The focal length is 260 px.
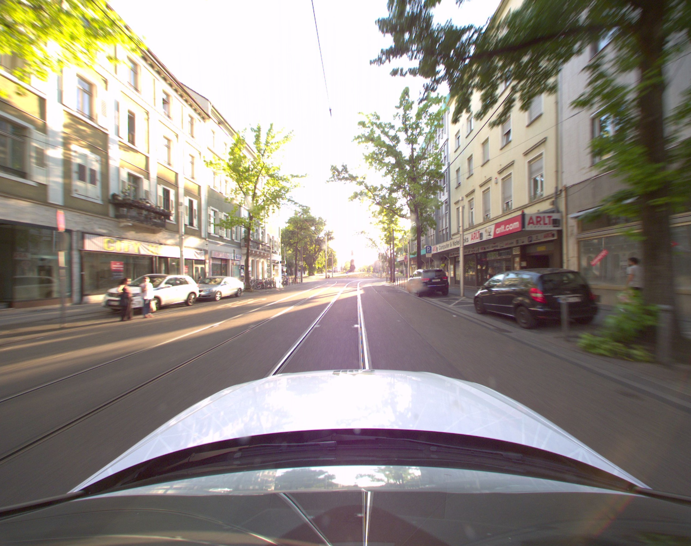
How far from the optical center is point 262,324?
7815 mm

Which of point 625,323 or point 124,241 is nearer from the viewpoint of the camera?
point 625,323

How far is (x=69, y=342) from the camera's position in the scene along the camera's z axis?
6298 millimetres

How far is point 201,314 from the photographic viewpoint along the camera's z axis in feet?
33.5

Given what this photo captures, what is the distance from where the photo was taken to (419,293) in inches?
666

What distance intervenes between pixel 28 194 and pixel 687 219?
2332 centimetres

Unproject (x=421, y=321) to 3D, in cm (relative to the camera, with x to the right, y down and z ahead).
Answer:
(222, 155, 810)

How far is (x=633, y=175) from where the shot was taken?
446 centimetres

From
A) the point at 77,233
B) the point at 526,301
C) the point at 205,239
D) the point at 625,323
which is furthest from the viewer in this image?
the point at 205,239

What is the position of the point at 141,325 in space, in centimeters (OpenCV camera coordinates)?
(-653, 167, 810)

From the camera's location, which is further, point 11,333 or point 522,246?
point 522,246

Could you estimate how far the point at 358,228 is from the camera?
3136 inches

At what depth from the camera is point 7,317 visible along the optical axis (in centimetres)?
912

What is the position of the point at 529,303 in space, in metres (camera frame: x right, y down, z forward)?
(4.77, 0.84, 6.87)

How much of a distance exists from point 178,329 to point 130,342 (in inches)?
53.4

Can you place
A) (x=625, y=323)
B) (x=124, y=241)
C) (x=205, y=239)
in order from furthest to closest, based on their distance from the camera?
(x=205, y=239), (x=124, y=241), (x=625, y=323)

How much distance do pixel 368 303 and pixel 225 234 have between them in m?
21.2

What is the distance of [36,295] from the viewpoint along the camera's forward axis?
11.9 meters

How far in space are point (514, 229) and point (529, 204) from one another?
2.87 metres

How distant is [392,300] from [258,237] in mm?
27057

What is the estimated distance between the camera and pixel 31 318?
9093 millimetres

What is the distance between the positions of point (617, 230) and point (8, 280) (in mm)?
21961

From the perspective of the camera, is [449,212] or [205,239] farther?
[449,212]
